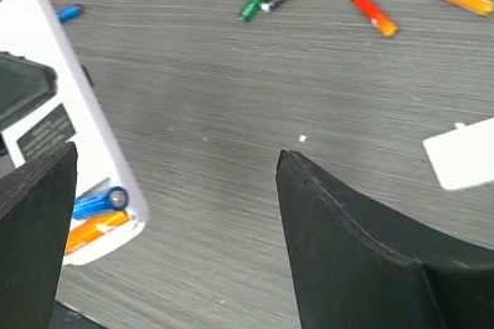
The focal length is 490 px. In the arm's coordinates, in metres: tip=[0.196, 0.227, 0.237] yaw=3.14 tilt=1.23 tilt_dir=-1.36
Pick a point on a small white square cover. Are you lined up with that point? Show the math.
Small white square cover: pixel (476, 153)
Going straight down, the gripper lands at: (346, 210)
Offset right in the image ≈ 0.082 m
Offset up in the image ≈ 0.030 m
Image right, in the arm's axes = (cos(yaw), sin(yaw)) = (cos(3.14), sin(3.14)) = (-1.000, 0.002)
Image up, in the arm's axes = (-sin(yaw), cos(yaw)) = (-0.002, -1.000)
Move = offset right · image right + offset up · image up = 0.082 · (-1.000, 0.002) + 0.030 · (-0.002, -1.000) = (-0.082, -0.030) m
New position = tip + move = (0.196, 0.227) + (-0.082, -0.030) = (0.114, 0.197) m
Length of the move = √((-0.082)² + (-0.030)²) = 0.087 m
Lined up (within 0.02 m)? 0.087 ≥ 0.02, so no
